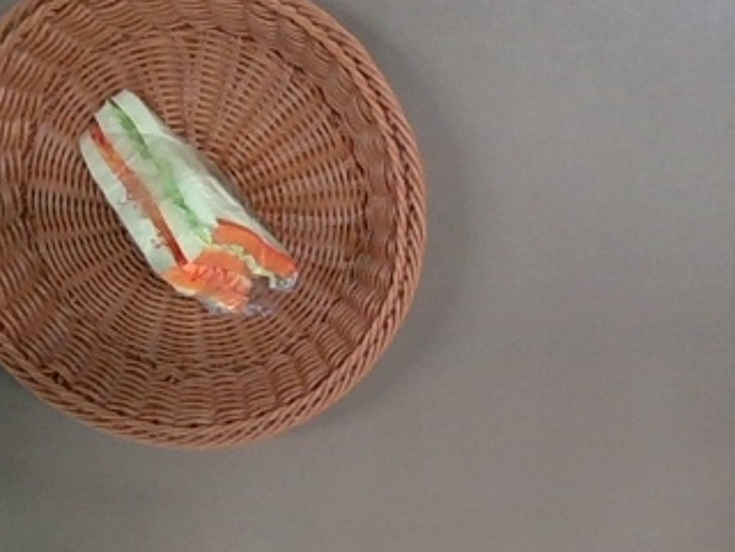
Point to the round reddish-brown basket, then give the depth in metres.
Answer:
(24, 309), 0.569 metres

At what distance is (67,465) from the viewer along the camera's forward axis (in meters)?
0.632

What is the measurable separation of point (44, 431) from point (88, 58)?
10.14 inches

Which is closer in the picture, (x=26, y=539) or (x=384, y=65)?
(x=384, y=65)

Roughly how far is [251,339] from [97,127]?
163mm

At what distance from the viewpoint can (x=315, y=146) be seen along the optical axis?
56.1 centimetres

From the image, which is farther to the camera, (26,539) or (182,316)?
(26,539)

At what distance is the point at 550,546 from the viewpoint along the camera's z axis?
637mm

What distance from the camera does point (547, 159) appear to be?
574 mm

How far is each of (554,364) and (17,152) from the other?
0.374 m

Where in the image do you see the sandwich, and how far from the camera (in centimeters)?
(189, 203), 47.9 centimeters

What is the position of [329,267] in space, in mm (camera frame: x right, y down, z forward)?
(-24, -5, 580)

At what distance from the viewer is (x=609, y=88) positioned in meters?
0.563

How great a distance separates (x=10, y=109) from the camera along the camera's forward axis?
54.7cm

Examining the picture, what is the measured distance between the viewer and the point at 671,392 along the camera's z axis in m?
0.608

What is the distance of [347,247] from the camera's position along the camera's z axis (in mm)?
576

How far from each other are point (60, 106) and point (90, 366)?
164 mm

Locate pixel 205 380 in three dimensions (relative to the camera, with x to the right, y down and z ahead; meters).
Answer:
(-0.107, 0.070, 0.591)
